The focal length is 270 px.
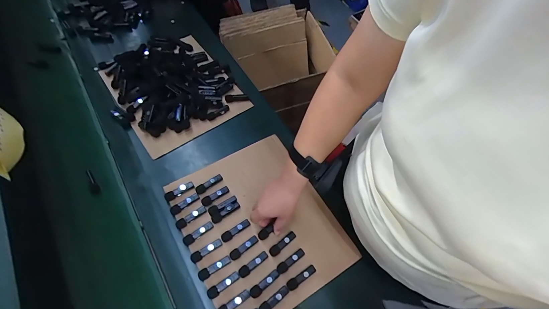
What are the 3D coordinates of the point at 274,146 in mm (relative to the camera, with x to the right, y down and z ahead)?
(0, -20, 675)

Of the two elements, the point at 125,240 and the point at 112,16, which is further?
the point at 112,16

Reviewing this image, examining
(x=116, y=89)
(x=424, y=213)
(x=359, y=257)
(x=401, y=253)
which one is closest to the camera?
(x=424, y=213)

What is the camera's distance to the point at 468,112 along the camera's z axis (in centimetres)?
20.0

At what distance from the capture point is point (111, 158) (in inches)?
25.64

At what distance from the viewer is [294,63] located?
3.470 ft

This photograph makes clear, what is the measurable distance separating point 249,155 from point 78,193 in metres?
0.384

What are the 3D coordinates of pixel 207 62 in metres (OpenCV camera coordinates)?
(-0.198, -0.274, 0.793)

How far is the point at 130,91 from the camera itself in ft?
2.317

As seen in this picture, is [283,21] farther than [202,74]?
Yes

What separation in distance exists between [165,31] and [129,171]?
526 mm

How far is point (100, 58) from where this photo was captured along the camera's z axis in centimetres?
83.3

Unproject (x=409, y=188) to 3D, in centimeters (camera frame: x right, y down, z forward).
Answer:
(14.5, 3.6, 28.8)

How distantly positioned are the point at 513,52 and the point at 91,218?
67.2 centimetres

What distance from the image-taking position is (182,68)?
737mm

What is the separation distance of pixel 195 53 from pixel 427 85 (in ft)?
2.384

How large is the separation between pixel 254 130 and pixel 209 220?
255mm

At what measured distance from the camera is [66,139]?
659 millimetres

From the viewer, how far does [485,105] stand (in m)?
0.190

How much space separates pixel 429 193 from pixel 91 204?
631mm

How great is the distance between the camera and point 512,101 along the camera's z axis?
176mm

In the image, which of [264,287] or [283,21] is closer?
[264,287]

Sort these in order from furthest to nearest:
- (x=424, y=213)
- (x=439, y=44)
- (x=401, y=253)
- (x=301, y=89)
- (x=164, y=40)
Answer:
(x=301, y=89), (x=164, y=40), (x=401, y=253), (x=424, y=213), (x=439, y=44)
